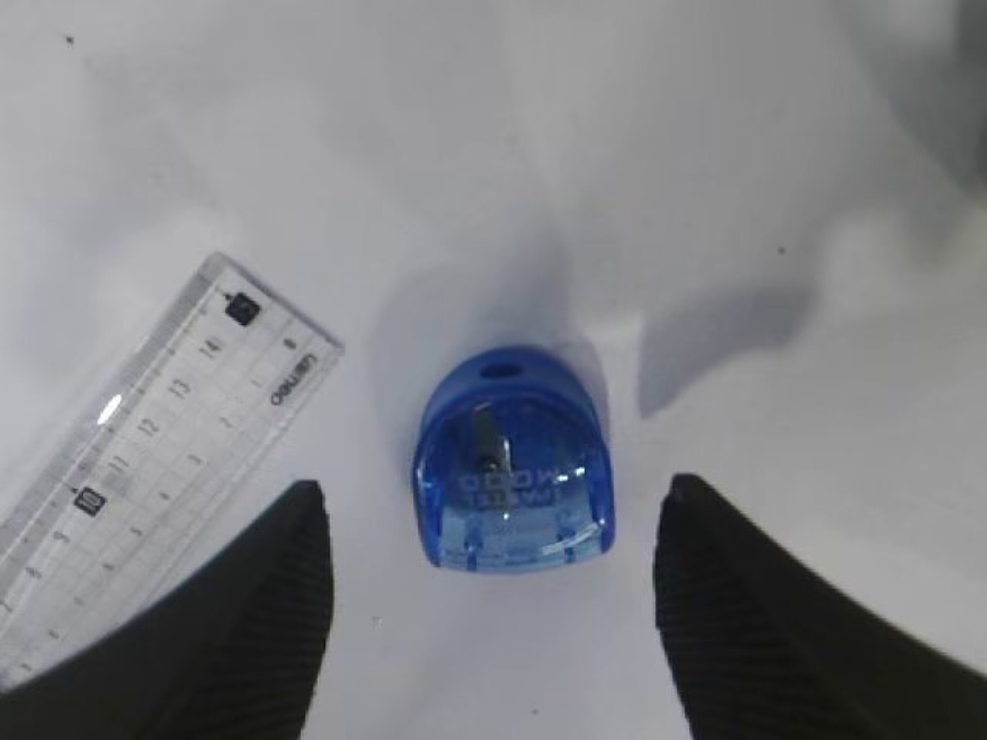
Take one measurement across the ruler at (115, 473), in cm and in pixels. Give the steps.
Actual span ≈ 3.2 cm
Edges: (68, 437), (195, 535)
Apparent span = √((195 − 68)² + (535 − 437)²) = 160 px
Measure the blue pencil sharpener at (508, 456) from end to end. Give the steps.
Actual span ≈ 4.1 cm
Edges: (494, 351), (525, 569)
Apparent span = √((525 − 494)² + (569 − 351)²) = 220 px
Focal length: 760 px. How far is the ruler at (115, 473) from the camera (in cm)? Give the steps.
Depth = focal length × actual span / apparent span = 760 × 3.2 / 160 = 15.2 cm
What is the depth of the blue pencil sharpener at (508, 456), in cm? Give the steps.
Depth = focal length × actual span / apparent span = 760 × 4.1 / 220 = 14.2 cm
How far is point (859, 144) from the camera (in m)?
0.132
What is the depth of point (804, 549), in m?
0.159
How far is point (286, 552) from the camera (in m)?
0.095
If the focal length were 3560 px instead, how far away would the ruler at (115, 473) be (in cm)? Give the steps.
Depth = focal length × actual span / apparent span = 3560 × 3.2 / 160 = 71.2 cm
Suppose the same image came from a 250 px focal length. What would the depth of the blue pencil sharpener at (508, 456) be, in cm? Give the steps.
Depth = focal length × actual span / apparent span = 250 × 4.1 / 220 = 4.7 cm
